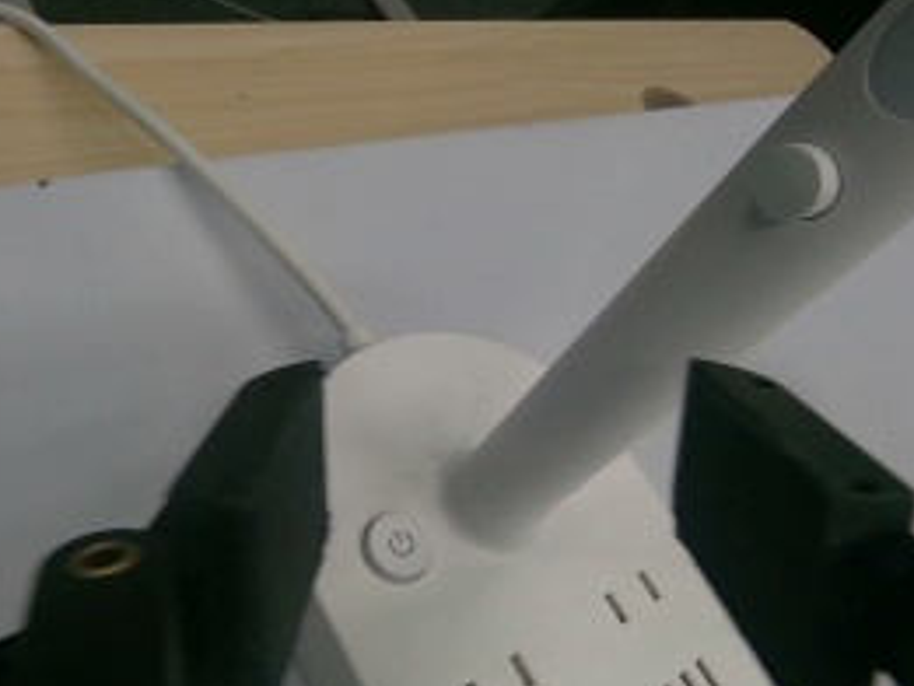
Give the pixel coordinates of a wooden strip.
x=222, y=99
Where in the image do you see a power button, and how far from the camera (in millimetres)?
x=393, y=547, 166 millimeters
Find the stem. Give the pixel, then the depth in millimetres.
x=674, y=351, 115 millimeters
